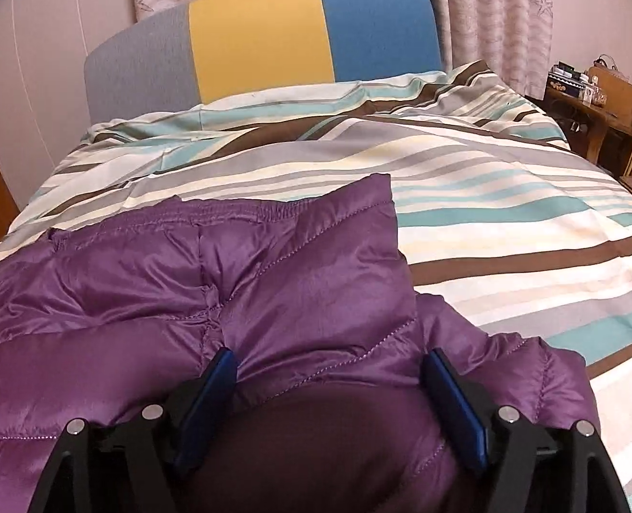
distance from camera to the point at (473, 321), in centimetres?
Approx. 13.4 centimeters.

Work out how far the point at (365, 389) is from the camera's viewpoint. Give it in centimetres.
Approx. 9.6 centimeters.

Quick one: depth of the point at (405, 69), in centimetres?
Approx. 76.5 centimeters.

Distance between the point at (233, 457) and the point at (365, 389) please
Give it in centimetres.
Approx. 5.1 centimeters.

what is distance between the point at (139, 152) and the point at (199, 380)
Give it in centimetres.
Approx. 50.1 centimeters.

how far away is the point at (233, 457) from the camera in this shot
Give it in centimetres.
Approx. 7.2 centimeters.

